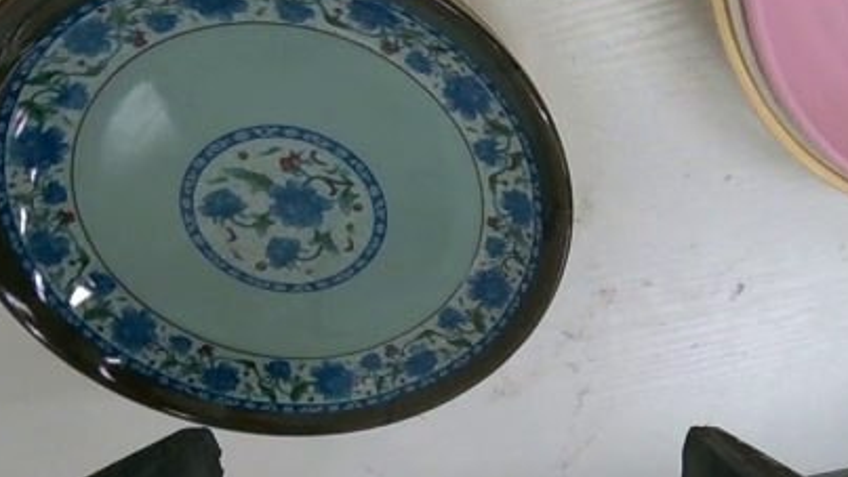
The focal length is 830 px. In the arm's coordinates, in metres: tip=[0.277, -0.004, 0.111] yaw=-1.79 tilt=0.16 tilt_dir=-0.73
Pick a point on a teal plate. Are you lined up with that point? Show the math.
Teal plate: pixel (261, 173)
Spot straight below the gripper: (426, 184)
Error right in the image: about -0.042 m
Error up in the image: about 0.005 m
Image right, in the arm's axes = (cos(yaw), sin(yaw)) = (cos(-1.79), sin(-1.79)) = (-0.217, -0.976)
Image up, in the arm's axes = (-sin(yaw), cos(yaw)) = (0.976, -0.217)
Move = error right * image right + error up * image up = -0.042 * (-0.217, -0.976) + 0.005 * (0.976, -0.217) = (0.014, 0.040) m
Goal = tip + move = (0.277, -0.004) + (0.014, 0.040) = (0.291, 0.036) m
Length of the move = sqrt(0.014^2 + 0.040^2) = 0.042 m
Lined up (within 0.02 m)? 0.042 >= 0.02, so no
